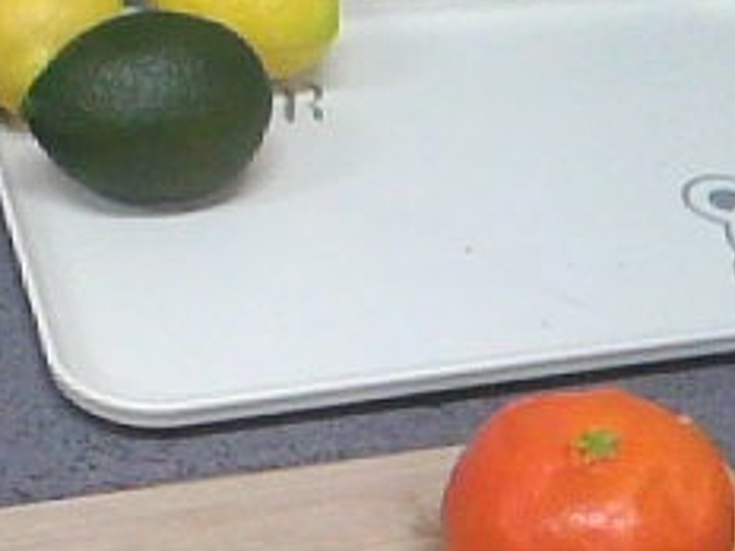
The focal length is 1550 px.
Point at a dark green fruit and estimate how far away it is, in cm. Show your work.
Location: (150, 106)
Opposite edges: (85, 185), (225, 25)
Apparent span = sqrt((225 - 85)**2 + (185 - 25)**2) = 213 px
Real span ~ 7.3 cm
Distance = focal length * real span / apparent span = 1550 * 7.3 / 213 = 53.1 cm
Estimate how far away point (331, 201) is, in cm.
57.1
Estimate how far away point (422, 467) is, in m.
0.443
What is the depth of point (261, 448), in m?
0.467
